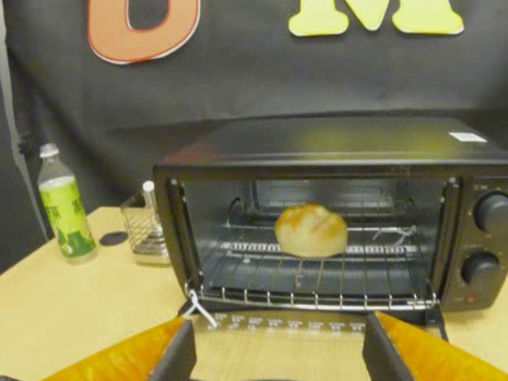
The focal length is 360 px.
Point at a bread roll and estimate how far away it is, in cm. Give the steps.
Position in the image: (309, 229)
Edge pixels: (275, 230), (346, 230)
Size in the image = 346 − 275 = 71 px
Physical size ≈ 6.8 cm
Depth = focal length × physical size / size in the image = 360 × 6.8 / 71 = 34.5 cm
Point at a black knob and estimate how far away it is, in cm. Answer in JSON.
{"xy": [494, 213], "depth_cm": 25.0}
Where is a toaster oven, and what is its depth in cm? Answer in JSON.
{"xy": [421, 229], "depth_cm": 35.3}
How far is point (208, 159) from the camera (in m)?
0.301
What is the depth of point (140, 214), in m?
0.475
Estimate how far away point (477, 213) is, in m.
0.261
